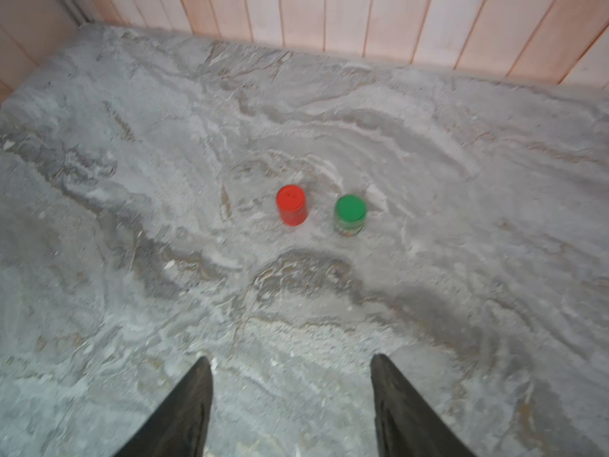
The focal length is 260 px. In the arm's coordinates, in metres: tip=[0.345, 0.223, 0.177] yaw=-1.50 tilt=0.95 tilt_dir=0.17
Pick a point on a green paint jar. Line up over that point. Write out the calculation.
Green paint jar: at (351, 208)
Going straight down, the gripper lands at: (318, 368)
Gap right in the picture ≈ 0.040 m
Gap up in the picture ≈ 0.139 m
Picture right, in the arm's axes = (cos(yaw), sin(yaw)) = (cos(-1.50), sin(-1.50)) = (0.071, -0.997)
Picture up, in the arm's axes = (-sin(yaw), cos(yaw)) = (0.997, 0.071)
Move = gap right × picture right + gap up × picture up = 0.040 × (0.071, -0.997) + 0.139 × (0.997, 0.071) = (0.141, -0.030) m
New position = tip + move = (0.345, 0.223) + (0.141, -0.030) = (0.486, 0.193) m
Distance to move = √(0.141² + (-0.030)²) = 0.144 m
Lined up before moving (within 0.02 m)? 0.144 ≥ 0.02, so no
